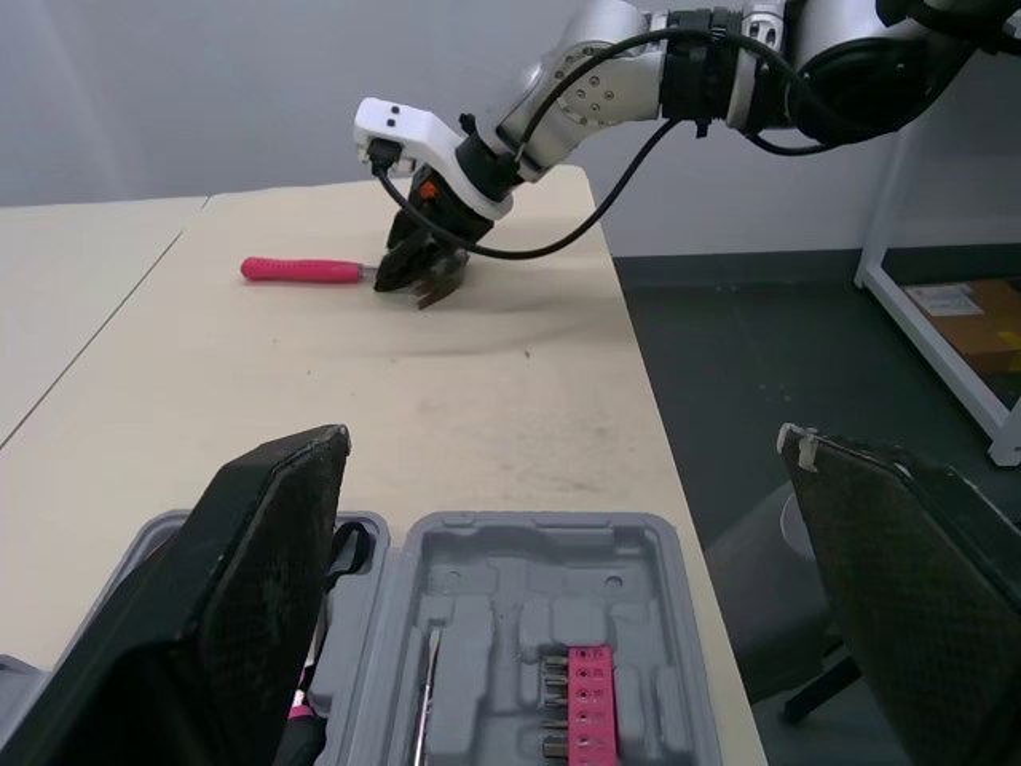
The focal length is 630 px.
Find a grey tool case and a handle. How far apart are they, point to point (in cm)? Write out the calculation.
Grey tool case: at (516, 586), depth: about 26.5 cm
Handle: at (260, 270), depth: about 49.1 cm
Gap across the image: about 26.5 cm
Depth gap = 49.1 - 26.5 = 22.6 cm
Total distance = sqrt(gap across the image^2 + depth gap^2) = sqrt(26.5^2 + 22.6^2) = 34.8 cm
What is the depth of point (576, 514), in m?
0.282
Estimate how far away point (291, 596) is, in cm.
7.5
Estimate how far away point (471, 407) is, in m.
0.370
